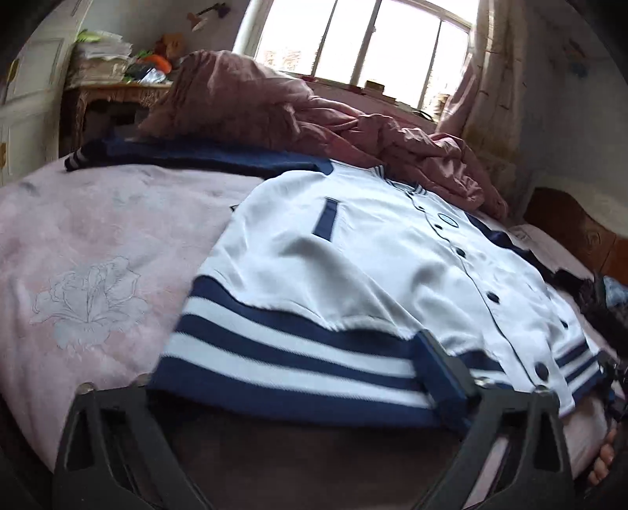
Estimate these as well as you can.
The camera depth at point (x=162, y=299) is 112 mm.
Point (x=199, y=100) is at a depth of 407 mm.
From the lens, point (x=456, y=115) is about 970 mm away.
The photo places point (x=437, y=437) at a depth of 77 mm.
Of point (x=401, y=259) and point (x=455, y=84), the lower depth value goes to point (x=401, y=259).
